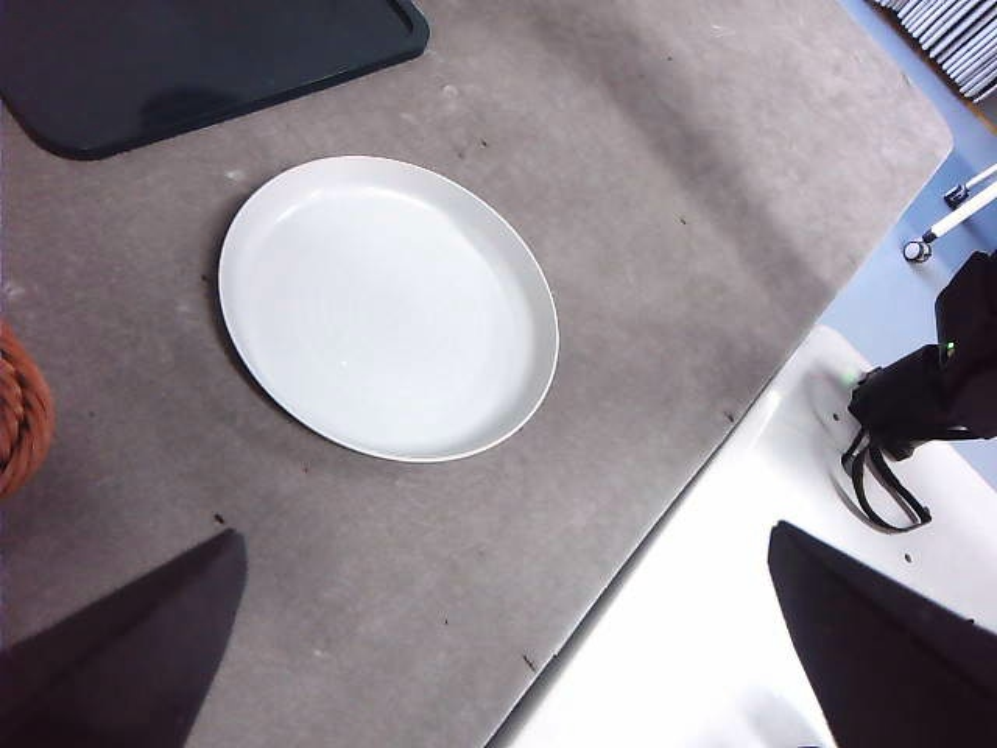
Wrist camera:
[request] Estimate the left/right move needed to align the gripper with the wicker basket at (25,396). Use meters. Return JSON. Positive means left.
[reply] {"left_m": 0.166}
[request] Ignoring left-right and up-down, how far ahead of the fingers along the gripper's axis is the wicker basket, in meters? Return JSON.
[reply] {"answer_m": 0.120}
